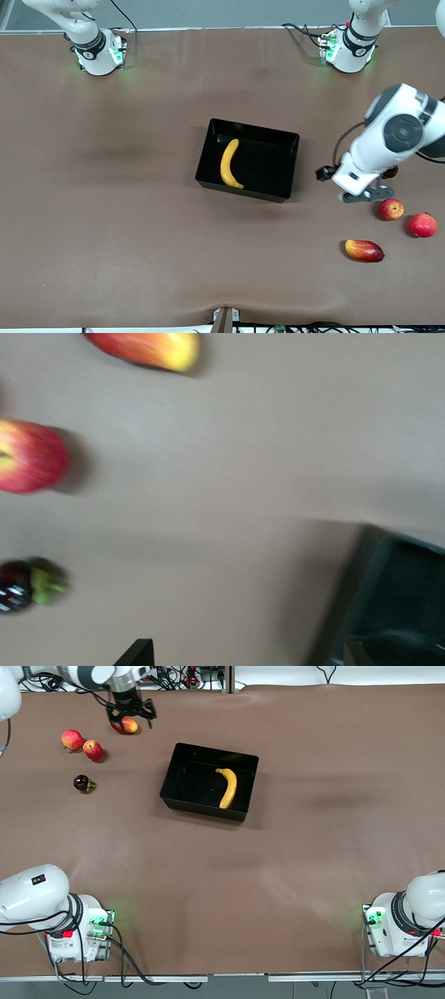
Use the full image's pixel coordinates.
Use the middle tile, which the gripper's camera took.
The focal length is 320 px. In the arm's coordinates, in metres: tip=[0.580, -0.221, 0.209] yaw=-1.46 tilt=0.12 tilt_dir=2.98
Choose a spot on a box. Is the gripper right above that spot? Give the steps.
Box: pixel (374, 607)
Where the gripper would land: (265, 552)
Gap right in the image ≈ 0.128 m
Gap up in the image ≈ -0.069 m
Image right, in the arm's axes = (cos(yaw), sin(yaw)) = (cos(-1.46), sin(-1.46)) = (0.111, -0.994)
Image up, in the arm's axes = (-sin(yaw), cos(yaw)) = (0.994, 0.111)
Move = gap right × image right + gap up × image up = 0.128 × (0.111, -0.994) + (-0.069) × (0.994, 0.111) = (-0.054, -0.135) m
Goal = tip + move = (0.580, -0.221) + (-0.054, -0.135) = (0.526, -0.356) m
Distance to move = √((-0.054)² + (-0.135)²) = 0.145 m
Lined up (within 0.02 m)? 0.145 ≥ 0.02, so no
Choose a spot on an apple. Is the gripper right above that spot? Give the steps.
Apple: pixel (28, 454)
Where the gripper would land: (265, 552)
Gap right in the image ≈ -0.217 m
Gap up in the image ≈ 0.113 m
Image right, in the arm's axes = (cos(yaw), sin(yaw)) = (cos(-1.46), sin(-1.46)) = (0.111, -0.994)
Image up, in the arm's axes = (-sin(yaw), cos(yaw)) = (0.994, 0.111)
Move = gap right × image right + gap up × image up = -0.217 × (0.111, -0.994) + 0.113 × (0.994, 0.111) = (0.088, 0.228) m
Goal = tip + move = (0.580, -0.221) + (0.088, 0.228) = (0.668, 0.007) m
Distance to move = √(0.088² + 0.228²) = 0.244 m
Lined up (within 0.02 m)? 0.244 ≥ 0.02, so no
